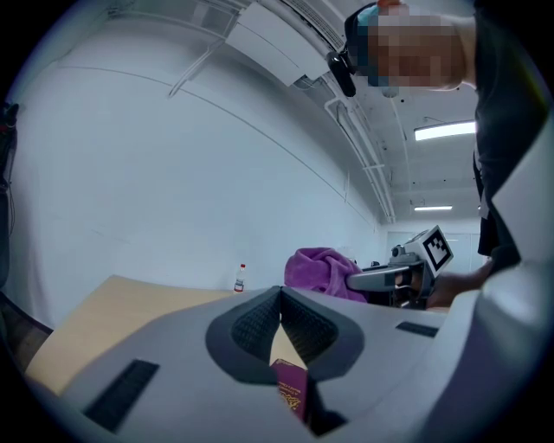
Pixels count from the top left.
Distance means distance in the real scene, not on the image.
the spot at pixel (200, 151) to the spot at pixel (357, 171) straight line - 315.1 cm
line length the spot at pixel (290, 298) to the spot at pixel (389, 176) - 449.3 cm
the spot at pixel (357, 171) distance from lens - 265.9 cm
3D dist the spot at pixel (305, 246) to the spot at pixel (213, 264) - 98.7 cm
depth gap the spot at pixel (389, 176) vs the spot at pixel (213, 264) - 207.4 cm
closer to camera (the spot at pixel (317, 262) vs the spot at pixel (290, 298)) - the spot at pixel (290, 298)
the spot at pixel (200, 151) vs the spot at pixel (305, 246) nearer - the spot at pixel (200, 151)
